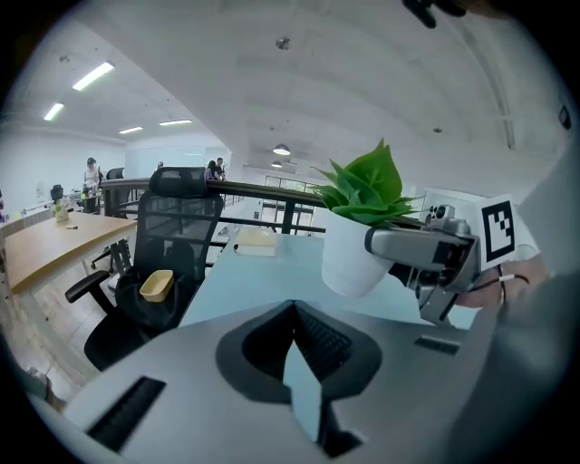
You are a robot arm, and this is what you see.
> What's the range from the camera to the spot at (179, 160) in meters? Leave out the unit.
3.68
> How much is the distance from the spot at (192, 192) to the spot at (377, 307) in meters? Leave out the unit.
0.86
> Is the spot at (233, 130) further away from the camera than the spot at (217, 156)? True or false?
False.
